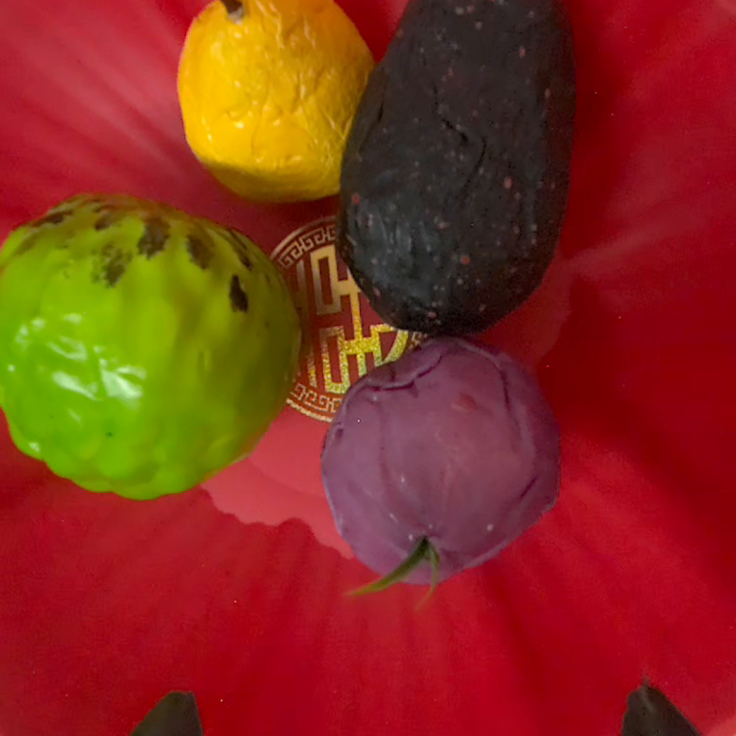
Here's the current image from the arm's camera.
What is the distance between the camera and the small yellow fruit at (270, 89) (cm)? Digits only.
15
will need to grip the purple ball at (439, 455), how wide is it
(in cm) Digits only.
6
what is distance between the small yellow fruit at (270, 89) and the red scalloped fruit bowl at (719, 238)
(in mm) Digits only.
111
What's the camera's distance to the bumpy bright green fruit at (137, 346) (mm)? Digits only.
134
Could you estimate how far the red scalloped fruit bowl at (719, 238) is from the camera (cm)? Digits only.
15
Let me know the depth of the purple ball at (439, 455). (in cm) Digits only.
14
